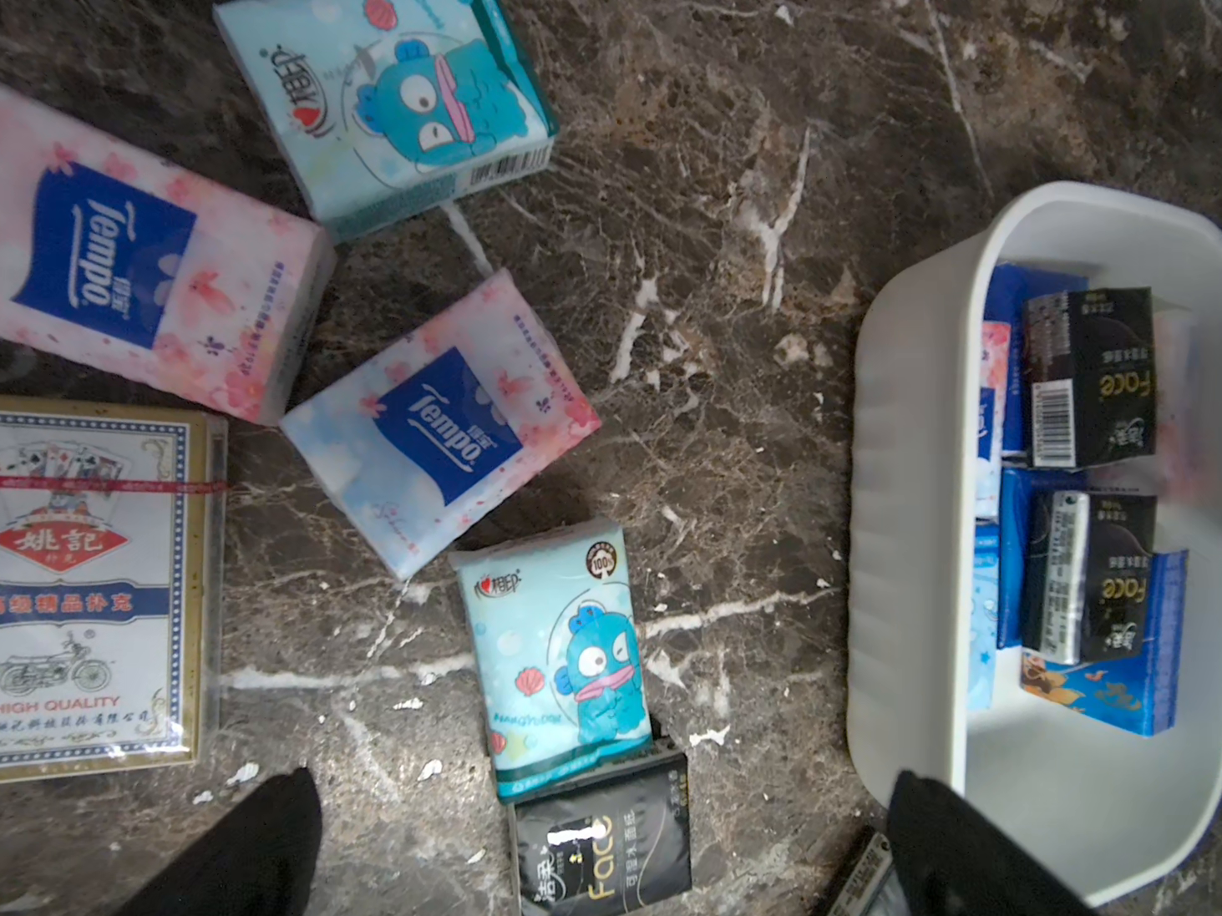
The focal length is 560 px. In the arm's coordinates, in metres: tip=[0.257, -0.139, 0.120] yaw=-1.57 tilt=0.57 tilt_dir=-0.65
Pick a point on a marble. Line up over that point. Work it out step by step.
Marble: pixel (741, 260)
Going straight down, the gripper lands at: (521, 661)
Error right in the image ≈ 0.093 m
Error up in the image ≈ 0.130 m
Image right, in the arm's axes = (cos(yaw), sin(yaw)) = (cos(-1.57), sin(-1.57)) = (0.001, -1.000)
Image up, in the arm's axes = (-sin(yaw), cos(yaw)) = (1.000, 0.001)
Move = error right * image right + error up * image up = 0.093 * (0.001, -1.000) + 0.130 * (1.000, 0.001) = (0.130, -0.093) m
New position = tip + move = (0.257, -0.139) + (0.130, -0.093) = (0.387, -0.232) m
Distance to move = sqrt(0.130^2 + (-0.093)^2) = 0.160 m
Lined up before moving (within 0.02 m)? 0.160 >= 0.02, so no
